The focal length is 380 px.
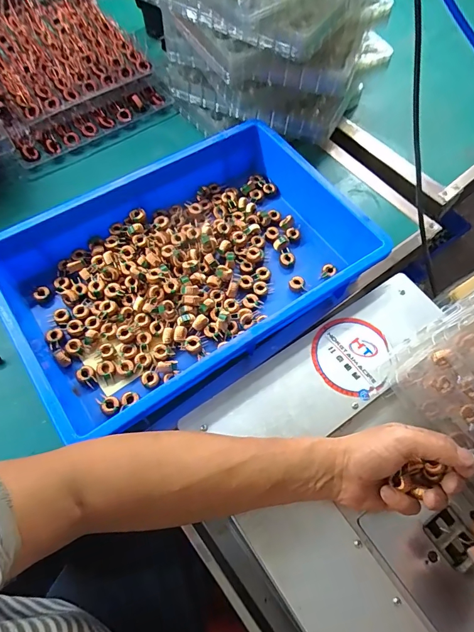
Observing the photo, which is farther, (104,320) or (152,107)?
(152,107)

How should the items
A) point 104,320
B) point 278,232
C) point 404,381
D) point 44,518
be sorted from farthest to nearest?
point 278,232 → point 104,320 → point 404,381 → point 44,518

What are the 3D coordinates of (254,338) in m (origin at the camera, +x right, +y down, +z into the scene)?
(0.019, 0.025, 0.409)

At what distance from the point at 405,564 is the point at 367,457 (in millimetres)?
200

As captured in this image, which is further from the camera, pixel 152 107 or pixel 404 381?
pixel 152 107

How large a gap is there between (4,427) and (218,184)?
440 mm

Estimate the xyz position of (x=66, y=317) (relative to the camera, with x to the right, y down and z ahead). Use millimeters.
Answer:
(-217, 3, 477)

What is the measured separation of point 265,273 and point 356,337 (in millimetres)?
150

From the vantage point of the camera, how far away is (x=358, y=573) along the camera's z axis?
1.122 feet

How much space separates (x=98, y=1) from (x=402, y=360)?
35.04 inches

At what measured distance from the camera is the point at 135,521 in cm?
32.6

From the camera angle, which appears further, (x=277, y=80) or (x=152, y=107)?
(x=152, y=107)

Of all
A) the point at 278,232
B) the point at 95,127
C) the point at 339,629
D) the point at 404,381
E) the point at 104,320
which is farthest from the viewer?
the point at 95,127

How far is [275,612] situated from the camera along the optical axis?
1.488 ft

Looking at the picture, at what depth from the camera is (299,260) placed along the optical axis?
1.790ft

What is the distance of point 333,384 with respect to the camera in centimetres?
42.7

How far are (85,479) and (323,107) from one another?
0.64m

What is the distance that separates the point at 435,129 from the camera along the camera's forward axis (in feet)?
2.53

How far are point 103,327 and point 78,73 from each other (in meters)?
0.45

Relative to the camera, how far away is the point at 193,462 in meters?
0.33

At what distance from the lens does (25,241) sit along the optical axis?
1.580ft

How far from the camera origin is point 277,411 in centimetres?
41.2

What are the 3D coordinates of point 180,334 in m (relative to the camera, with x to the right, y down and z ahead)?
(-0.071, 0.024, 0.470)
